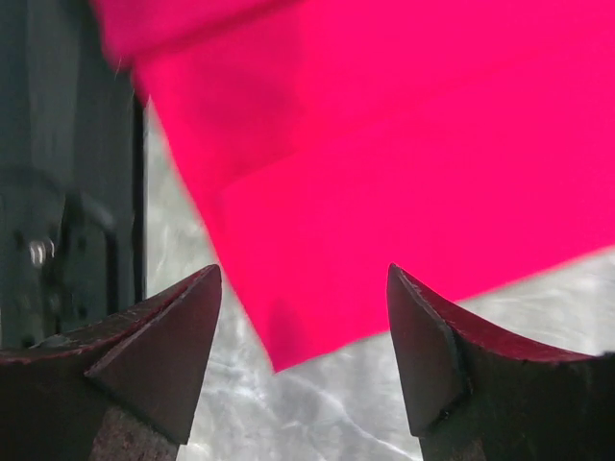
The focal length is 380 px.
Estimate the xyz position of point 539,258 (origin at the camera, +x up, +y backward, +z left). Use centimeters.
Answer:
(-1.6, -19.5, -11.7)

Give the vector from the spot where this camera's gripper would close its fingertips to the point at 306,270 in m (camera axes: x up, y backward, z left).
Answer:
(-0.005, -0.059, 0.000)

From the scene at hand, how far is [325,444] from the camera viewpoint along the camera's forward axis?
21.8 centimetres

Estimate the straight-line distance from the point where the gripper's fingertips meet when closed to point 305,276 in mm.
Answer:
60

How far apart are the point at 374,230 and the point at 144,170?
0.136 meters

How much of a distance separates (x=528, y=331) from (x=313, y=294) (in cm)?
11.7

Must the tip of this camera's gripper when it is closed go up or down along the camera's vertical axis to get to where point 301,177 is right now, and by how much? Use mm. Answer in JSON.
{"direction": "up", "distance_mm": 46}

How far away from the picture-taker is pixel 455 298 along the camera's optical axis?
20.1 cm

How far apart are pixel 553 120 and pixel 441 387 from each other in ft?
0.545

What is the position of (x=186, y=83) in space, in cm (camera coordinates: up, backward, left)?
(8.1, -20.9, 7.1)

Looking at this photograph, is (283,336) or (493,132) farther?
(283,336)

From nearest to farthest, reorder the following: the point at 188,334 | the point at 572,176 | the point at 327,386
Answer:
the point at 188,334 → the point at 572,176 → the point at 327,386

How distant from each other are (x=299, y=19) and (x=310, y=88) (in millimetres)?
37

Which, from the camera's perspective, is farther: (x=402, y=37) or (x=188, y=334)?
(x=402, y=37)

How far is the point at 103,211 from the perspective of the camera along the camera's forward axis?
220 millimetres

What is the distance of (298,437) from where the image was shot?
0.719 feet

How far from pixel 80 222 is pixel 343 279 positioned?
158 millimetres

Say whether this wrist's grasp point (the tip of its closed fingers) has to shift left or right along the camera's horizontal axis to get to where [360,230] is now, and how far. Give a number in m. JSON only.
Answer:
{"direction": "right", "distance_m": 0.030}

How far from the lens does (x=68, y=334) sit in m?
0.083

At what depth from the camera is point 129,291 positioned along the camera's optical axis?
223 mm

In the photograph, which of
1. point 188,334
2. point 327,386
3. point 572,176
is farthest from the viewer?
point 327,386

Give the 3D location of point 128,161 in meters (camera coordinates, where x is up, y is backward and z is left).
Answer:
(0.038, -0.216, 0.107)

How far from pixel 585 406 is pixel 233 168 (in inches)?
7.48

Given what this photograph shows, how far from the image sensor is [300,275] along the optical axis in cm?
20.9

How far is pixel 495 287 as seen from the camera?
199 mm

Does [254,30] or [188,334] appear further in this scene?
[254,30]

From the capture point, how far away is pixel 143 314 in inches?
3.73
